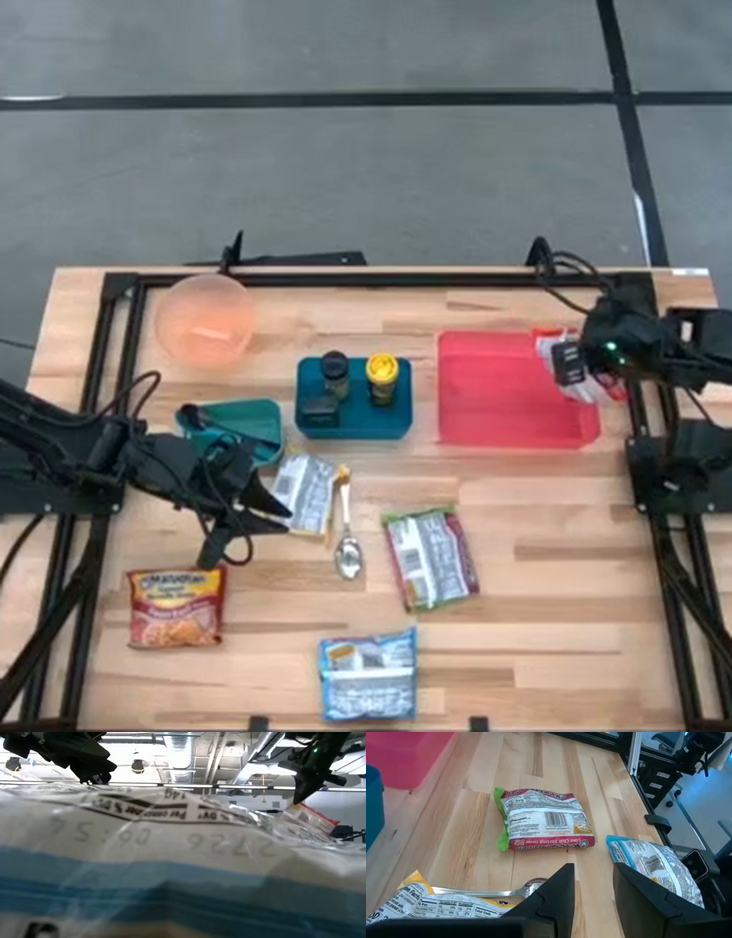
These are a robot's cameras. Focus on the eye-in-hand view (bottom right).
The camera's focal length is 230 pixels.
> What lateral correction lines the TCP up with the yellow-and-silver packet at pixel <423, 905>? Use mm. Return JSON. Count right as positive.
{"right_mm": -140}
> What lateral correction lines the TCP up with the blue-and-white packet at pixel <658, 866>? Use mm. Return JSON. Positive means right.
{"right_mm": 102}
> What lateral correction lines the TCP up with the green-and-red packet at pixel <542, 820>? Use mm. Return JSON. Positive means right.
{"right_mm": -57}
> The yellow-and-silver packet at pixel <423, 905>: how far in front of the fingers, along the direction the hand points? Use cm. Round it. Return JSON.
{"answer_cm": 6}
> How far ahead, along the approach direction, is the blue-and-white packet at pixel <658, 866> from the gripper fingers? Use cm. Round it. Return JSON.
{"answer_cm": 18}
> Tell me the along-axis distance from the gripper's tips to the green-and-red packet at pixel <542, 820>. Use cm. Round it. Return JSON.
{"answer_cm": 19}
